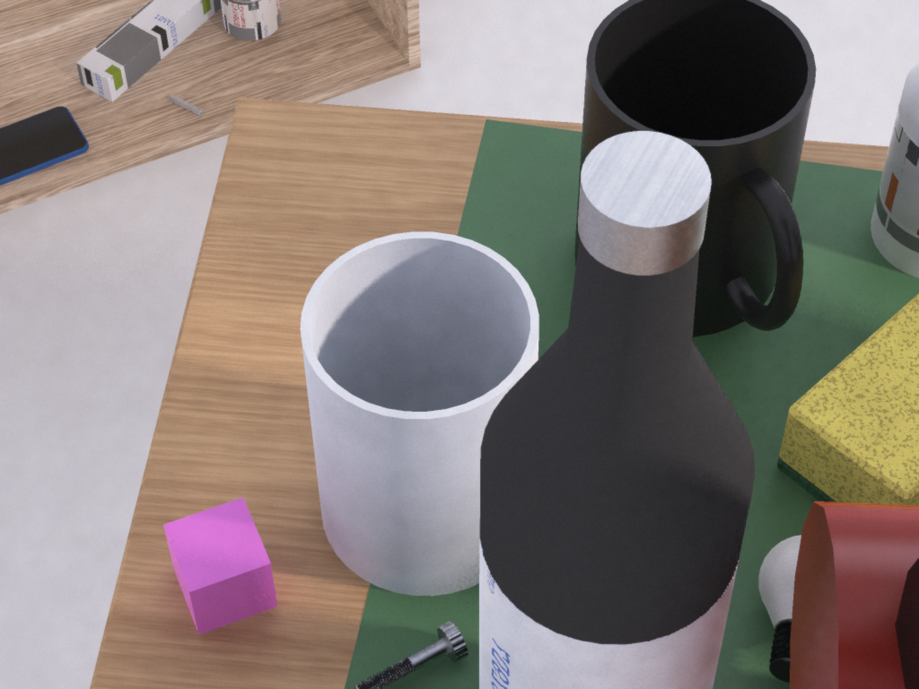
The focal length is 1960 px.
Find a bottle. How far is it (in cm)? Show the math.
Pixel: (617, 456)
Opposite edges: (494, 409), (734, 409)
Apparent size = 734 - 494 = 240 px
True size ≈ 6.6 cm
Distance from the camera = focal length × true size / apparent size = 1960 × 6.6 / 240 = 53.9 cm
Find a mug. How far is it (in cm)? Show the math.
Pixel: (411, 356)
Opposite edges: (420, 231), (420, 595)
Apparent size = 595 - 231 = 364 px
True size ≈ 13.8 cm
Distance from the camera = focal length × true size / apparent size = 1960 × 13.8 / 364 = 74.3 cm
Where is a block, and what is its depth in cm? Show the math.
Pixel: (221, 565)
Opposite edges: (202, 511), (241, 618)
Apparent size = √((241 - 202)² + (618 - 511)²) = 114 px
True size ≈ 4.2 cm
Distance from the camera = focal length × true size / apparent size = 1960 × 4.2 / 114 = 72.2 cm
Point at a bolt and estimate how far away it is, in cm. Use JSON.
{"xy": [422, 658], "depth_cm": 70.2}
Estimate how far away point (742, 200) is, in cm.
74.1
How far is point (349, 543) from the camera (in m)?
0.721
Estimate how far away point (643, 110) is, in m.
0.812
